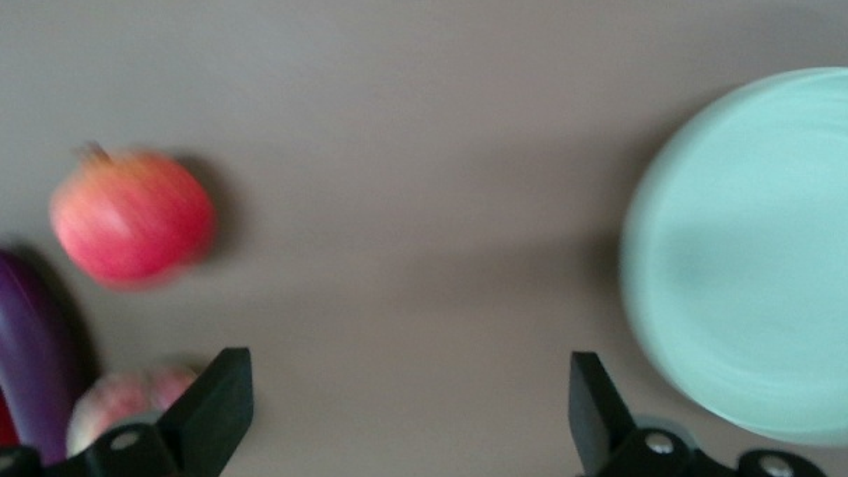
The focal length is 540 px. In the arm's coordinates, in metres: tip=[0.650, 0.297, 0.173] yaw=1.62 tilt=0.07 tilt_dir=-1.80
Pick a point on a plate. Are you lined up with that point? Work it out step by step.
Plate: at (770, 248)
Going straight down, the gripper lands at: (451, 234)
Error right in the image: about 0.194 m
Error up in the image: about -0.009 m
Image right, in the arm's axes = (cos(yaw), sin(yaw)) = (cos(1.62), sin(1.62)) = (-0.049, 0.999)
Image up, in the arm's axes = (-sin(yaw), cos(yaw)) = (-0.999, -0.049)
Move = error right * image right + error up * image up = 0.194 * (-0.049, 0.999) + (-0.009) * (-0.999, -0.049) = (-0.001, 0.194) m
Goal = tip + move = (0.650, 0.297) + (-0.001, 0.194) = (0.649, 0.491) m
Distance to move = sqrt((-0.001)^2 + 0.194^2) = 0.194 m
Lined up (within 0.02 m)? 0.194 >= 0.02, so no
